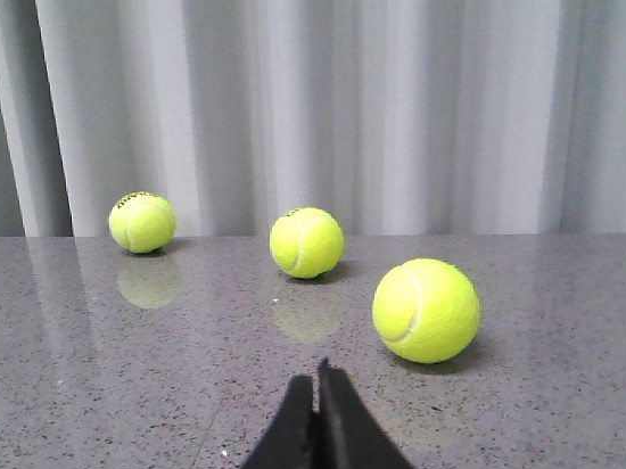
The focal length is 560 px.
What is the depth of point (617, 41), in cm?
59.9
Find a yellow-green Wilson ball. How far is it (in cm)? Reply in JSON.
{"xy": [425, 310], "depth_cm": 33.3}
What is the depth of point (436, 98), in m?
0.623
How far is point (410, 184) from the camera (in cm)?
64.9
